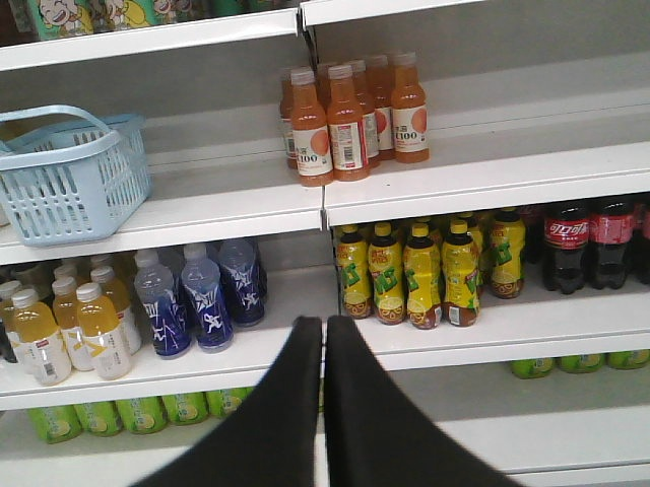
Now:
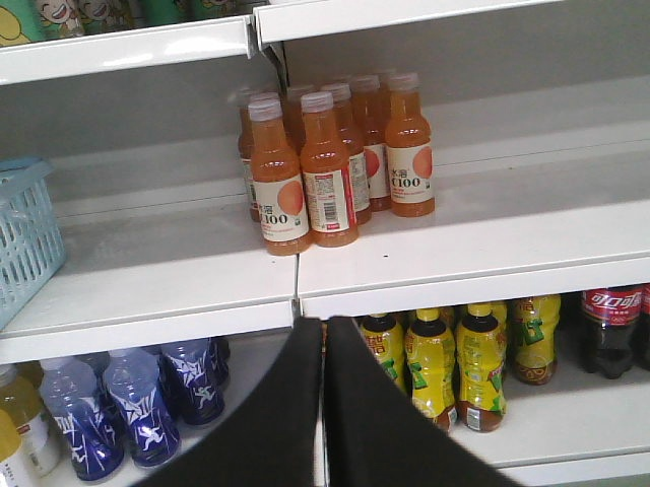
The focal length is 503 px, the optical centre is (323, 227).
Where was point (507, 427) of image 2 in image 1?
[481, 324]
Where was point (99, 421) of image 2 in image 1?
[175, 311]
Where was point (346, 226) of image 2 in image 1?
[360, 165]
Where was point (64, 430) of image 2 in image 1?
[150, 315]
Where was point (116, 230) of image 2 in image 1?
[184, 175]
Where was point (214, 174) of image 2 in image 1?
[259, 134]
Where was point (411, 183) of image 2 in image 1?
[410, 136]
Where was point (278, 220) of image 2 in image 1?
[310, 159]
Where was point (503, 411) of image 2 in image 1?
[477, 310]
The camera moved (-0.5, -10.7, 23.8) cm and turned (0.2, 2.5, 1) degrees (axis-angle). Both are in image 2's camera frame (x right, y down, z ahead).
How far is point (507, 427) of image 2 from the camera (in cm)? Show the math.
Same point in image 1: (481, 324)
Lens distortion: small
Without the rotation = (481, 324) rotated by (-0.2, -2.5, -1) degrees = (459, 322)
Parallax in y = 322 - 427 = -105 px
Pixels from centre = 322 - 227 = 95 px
Depth = (focal length · move down - pixels from centre · move ahead) / parallax = (503 · (-10.7) - 95 · 23.8) / (-105) = (-5382.1 - 2261) / (-105) = -7643.1 / (-105) = 72.8 cm
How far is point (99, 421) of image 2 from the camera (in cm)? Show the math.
Same point in image 1: (175, 311)
Lens distortion: small
Without the rotation = (175, 311) rotated by (-0.2, -2.5, -1) degrees = (152, 317)
Parallax in y = 317 - 421 = -104 px
Pixels from centre = 317 - 227 = 90 px
Depth = (focal length · move down - pixels from centre · move ahead) / parallax = (503 · (-10.7) - 90 · 23.8) / (-104) = (-5382.1 - 2142) / (-104) = -7524.1 / (-104) = 72.3 cm
